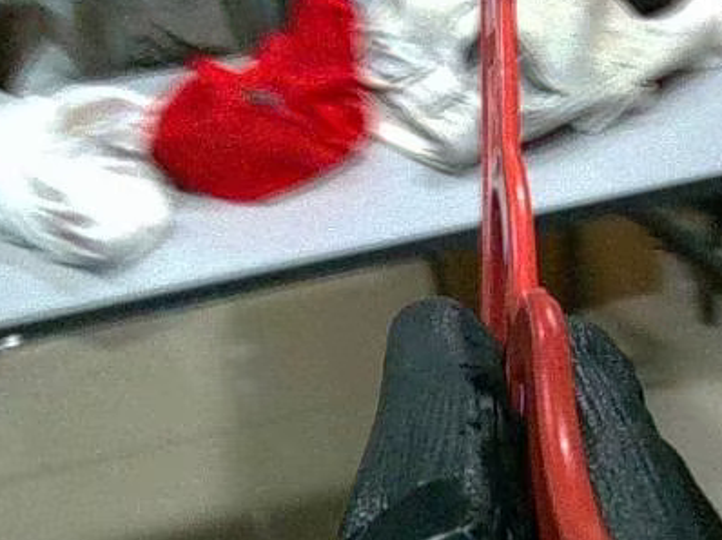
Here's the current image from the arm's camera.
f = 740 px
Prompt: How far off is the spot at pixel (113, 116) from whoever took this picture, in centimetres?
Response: About 61.2 cm

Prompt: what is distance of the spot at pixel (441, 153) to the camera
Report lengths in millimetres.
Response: About 561 mm

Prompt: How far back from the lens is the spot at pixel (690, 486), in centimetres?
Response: About 6.4 cm

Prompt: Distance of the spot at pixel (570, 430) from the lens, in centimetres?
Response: About 6.3 cm

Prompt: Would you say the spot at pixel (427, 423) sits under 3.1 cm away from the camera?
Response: No

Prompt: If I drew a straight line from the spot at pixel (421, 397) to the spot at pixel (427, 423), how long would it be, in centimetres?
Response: About 0.4 cm

